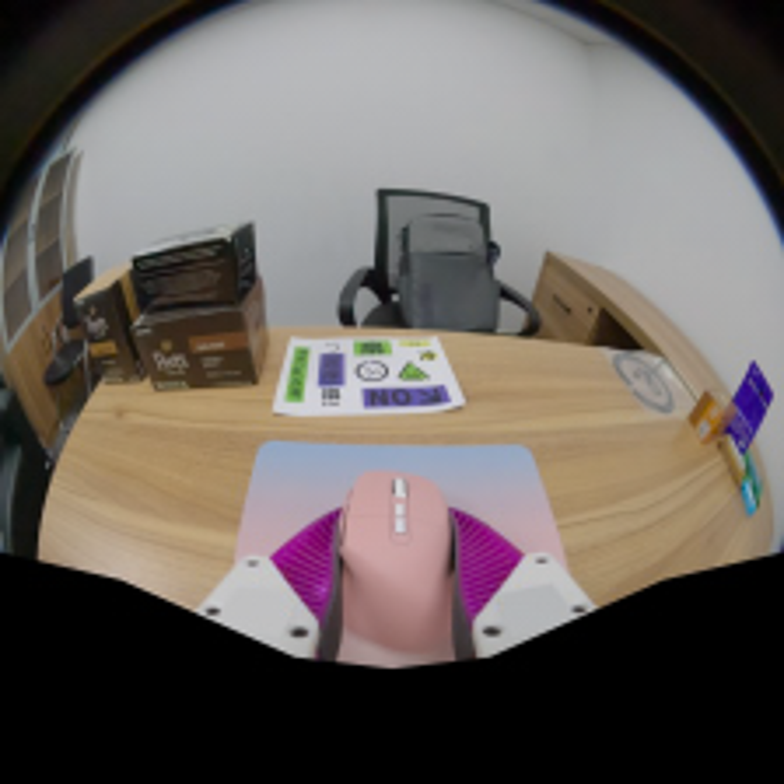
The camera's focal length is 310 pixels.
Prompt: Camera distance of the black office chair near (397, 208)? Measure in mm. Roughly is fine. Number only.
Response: 935

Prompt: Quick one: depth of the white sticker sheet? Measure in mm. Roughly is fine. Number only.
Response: 366

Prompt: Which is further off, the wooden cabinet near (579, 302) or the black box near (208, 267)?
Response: wooden cabinet

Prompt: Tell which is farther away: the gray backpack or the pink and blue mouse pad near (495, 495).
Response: gray backpack

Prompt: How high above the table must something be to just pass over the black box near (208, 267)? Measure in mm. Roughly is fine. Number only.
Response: 170

